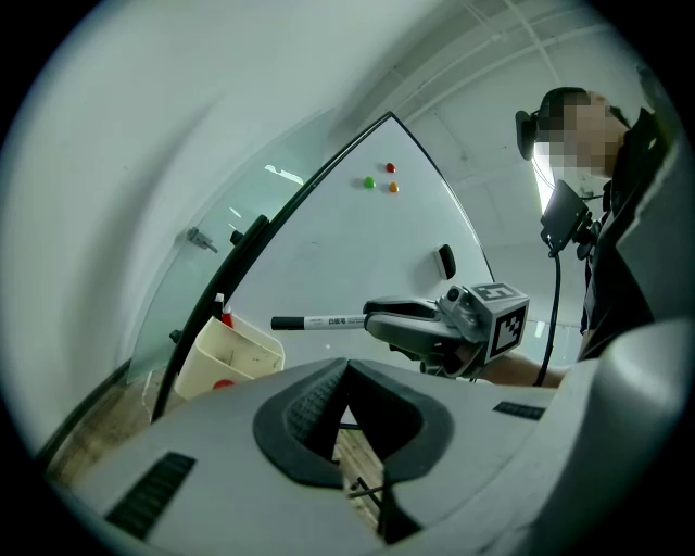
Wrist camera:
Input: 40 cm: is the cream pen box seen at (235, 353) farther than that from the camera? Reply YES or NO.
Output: NO
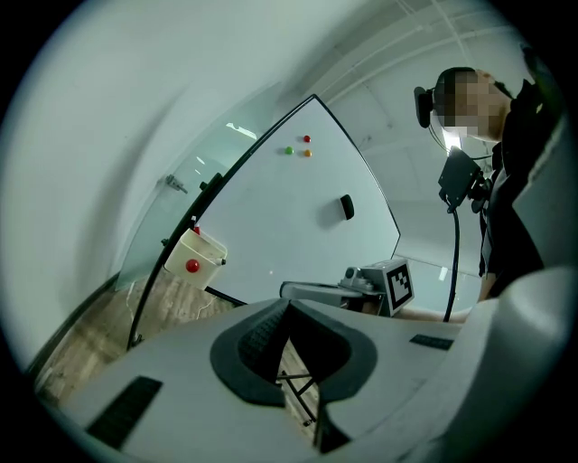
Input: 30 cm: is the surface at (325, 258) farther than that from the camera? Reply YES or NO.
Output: YES
